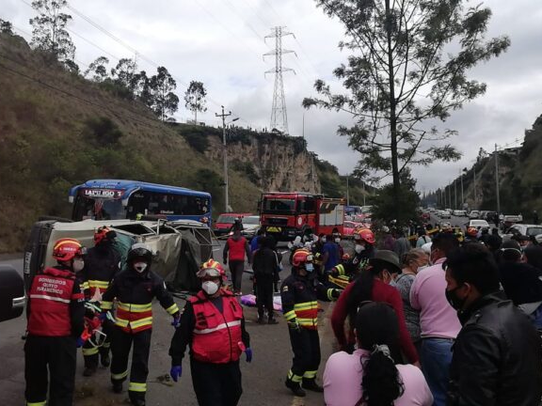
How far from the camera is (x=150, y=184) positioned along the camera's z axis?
78.5 feet

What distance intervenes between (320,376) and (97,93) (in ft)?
187

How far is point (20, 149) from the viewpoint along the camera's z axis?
29.9 metres

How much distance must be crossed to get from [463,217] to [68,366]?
71851 mm

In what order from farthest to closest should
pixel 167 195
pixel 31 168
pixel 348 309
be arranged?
pixel 31 168 > pixel 167 195 > pixel 348 309

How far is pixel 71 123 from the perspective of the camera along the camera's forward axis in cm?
4346

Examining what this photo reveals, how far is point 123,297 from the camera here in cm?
546

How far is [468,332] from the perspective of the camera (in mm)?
2229

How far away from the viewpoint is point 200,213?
29.8 metres

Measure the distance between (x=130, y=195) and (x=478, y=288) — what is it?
63.7ft

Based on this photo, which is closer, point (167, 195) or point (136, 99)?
point (167, 195)

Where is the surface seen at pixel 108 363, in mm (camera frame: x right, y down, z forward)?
(-2143, 2118, 6799)

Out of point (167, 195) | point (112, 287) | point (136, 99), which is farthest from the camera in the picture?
point (136, 99)

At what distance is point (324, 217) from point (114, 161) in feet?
56.4

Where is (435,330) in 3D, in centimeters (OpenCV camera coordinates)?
(136, 106, 434)

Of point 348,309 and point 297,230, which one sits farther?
point 297,230

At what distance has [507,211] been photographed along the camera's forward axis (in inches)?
2550

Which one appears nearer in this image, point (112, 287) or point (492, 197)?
point (112, 287)

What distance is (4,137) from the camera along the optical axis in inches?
1224

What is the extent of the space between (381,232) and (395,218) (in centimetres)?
62

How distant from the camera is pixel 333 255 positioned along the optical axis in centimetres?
1189

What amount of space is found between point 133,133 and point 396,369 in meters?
55.7

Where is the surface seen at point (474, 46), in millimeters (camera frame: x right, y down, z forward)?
(5786, -4453, 14930)
